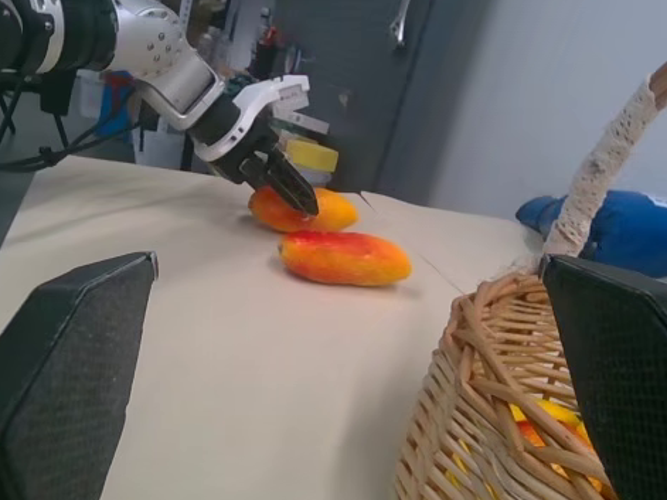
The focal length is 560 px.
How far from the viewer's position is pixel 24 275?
344mm

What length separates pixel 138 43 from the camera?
406 millimetres

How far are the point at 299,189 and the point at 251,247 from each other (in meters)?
0.07

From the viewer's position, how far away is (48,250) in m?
0.38

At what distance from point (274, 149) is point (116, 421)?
415 millimetres

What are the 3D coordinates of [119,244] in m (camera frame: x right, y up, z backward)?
(-0.162, 0.004, -0.420)

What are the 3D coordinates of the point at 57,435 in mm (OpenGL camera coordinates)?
(-31, -21, -62)

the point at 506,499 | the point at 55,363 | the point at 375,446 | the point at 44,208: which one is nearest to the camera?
the point at 55,363

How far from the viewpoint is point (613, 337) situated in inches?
3.17

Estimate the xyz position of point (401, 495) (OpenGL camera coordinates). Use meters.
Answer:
(0.029, -0.104, -0.241)

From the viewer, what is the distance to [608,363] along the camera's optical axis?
0.269 feet

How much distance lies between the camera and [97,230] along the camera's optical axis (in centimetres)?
43.3

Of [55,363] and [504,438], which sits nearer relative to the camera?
[55,363]

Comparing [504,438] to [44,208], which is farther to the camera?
[44,208]

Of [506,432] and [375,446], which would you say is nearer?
[506,432]

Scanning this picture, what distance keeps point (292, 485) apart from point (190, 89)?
31.9 centimetres

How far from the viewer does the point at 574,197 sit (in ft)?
0.89

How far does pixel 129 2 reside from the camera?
40.1cm

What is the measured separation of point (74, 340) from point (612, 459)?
74 mm

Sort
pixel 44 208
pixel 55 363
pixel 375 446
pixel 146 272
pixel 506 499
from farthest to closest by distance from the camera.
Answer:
1. pixel 44 208
2. pixel 375 446
3. pixel 506 499
4. pixel 146 272
5. pixel 55 363

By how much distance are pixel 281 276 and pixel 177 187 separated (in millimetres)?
193

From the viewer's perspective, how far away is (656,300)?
0.241 ft
